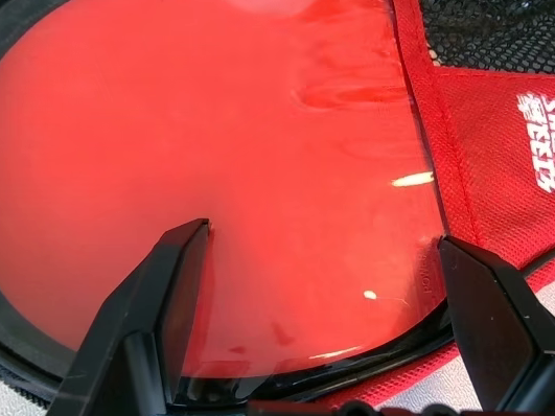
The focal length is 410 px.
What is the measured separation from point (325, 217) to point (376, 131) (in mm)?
39

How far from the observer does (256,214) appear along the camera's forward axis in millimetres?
137

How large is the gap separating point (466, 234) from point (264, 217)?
0.07 metres

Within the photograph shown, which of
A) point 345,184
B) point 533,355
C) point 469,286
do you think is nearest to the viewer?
point 533,355

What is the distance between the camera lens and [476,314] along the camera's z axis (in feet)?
0.32

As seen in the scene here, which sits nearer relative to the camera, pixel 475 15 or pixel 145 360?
pixel 145 360

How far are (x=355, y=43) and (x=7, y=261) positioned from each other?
0.469 ft

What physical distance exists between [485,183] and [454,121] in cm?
2.6

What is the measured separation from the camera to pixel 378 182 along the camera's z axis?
146 millimetres

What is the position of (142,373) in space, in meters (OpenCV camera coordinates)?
(-0.026, 0.032, 0.078)

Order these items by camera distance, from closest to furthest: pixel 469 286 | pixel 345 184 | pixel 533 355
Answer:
pixel 533 355 → pixel 469 286 → pixel 345 184

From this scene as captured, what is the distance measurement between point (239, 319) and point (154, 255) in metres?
0.04

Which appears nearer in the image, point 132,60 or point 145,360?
point 145,360

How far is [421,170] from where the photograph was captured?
0.484 ft

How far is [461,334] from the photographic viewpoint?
105 millimetres

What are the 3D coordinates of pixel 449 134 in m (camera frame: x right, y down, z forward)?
(0.063, -0.027, 0.150)

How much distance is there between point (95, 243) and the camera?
127mm

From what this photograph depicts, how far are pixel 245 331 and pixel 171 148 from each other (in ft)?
0.21

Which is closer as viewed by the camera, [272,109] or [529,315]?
[529,315]

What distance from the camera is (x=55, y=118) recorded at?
13.9 cm

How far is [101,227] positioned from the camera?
12.9 cm

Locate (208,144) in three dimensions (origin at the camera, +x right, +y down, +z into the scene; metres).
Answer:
(-0.023, -0.021, 0.142)

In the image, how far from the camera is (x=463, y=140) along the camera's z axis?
5.91 inches
